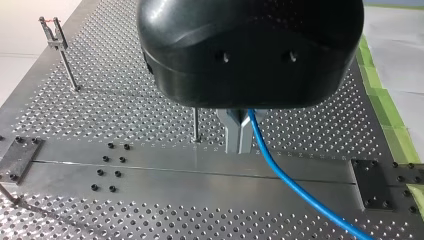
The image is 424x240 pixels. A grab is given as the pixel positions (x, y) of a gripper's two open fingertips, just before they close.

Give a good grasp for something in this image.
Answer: [[39, 34], [67, 31]]

